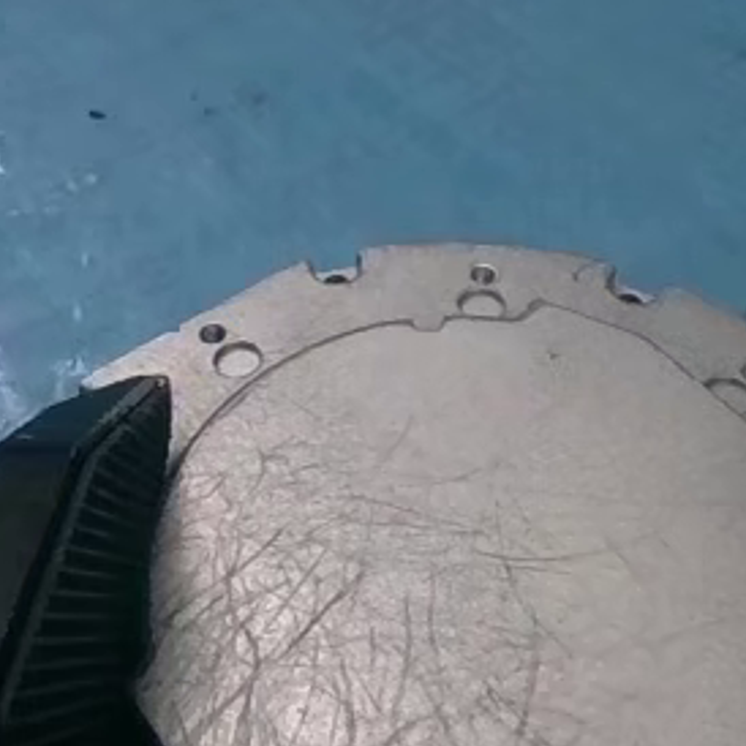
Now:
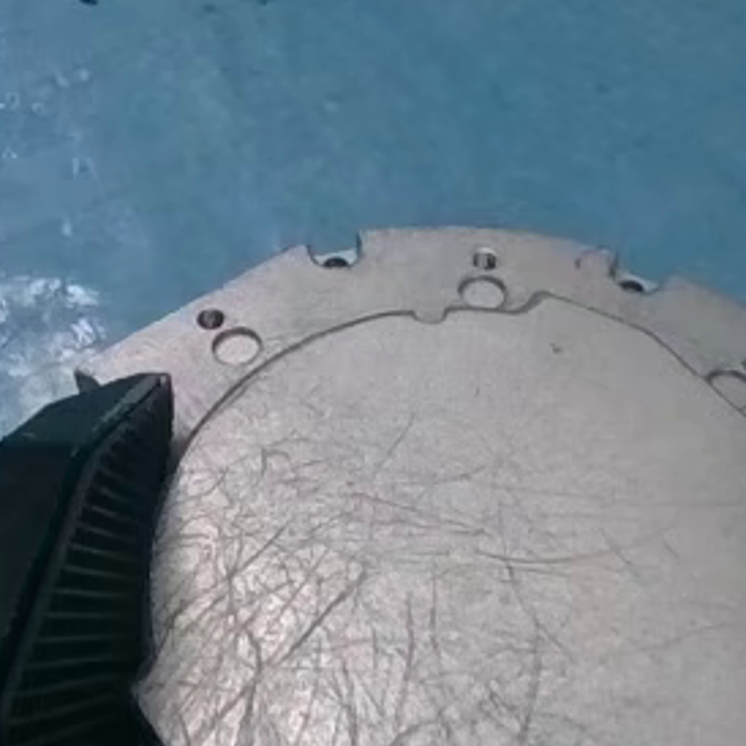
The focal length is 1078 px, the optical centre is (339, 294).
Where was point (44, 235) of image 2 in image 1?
[56, 321]
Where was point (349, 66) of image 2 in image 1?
[337, 150]
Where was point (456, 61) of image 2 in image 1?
[436, 137]
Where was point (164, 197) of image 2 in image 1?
[167, 277]
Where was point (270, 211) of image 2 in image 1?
hidden
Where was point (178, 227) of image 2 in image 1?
[180, 302]
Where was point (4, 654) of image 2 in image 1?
on the gripper
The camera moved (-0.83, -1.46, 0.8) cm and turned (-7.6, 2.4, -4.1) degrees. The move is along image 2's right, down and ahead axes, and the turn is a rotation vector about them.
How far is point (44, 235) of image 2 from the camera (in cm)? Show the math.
Same point in image 1: (56, 321)
Lens distortion: small
With the camera's turn undone = (56, 321) rotated by (7.6, -2.4, 4.1) degrees = (9, 155)
Disparity in y = 155 − 235 = -80 px
Pixels from centre = 155 − 294 = -139 px
Depth = (focal length × move down − pixels from centre × move ahead) ÷ disparity = (1078 × (-1.46) − (-139) × 0.8) ÷ (-80) = (-1573.88 − (-111.2)) ÷ (-80) = -1462.68 ÷ (-80) = 18.3 cm
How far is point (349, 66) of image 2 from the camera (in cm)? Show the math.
Same point in image 1: (337, 150)
Lens distortion: small
With the camera's turn undone = (337, 150) rotated by (7.6, -2.4, 4.1) degrees = (307, -1)
Disparity in y = -1 − 66 = -67 px
Pixels from centre = -1 − 294 = -295 px
Depth = (focal length × move down − pixels from centre × move ahead) ÷ disparity = (1078 × (-1.46) − (-295) × 0.8) ÷ (-67) = (-1573.88 − (-236)) ÷ (-67) = -1337.88 ÷ (-67) = 20.0 cm
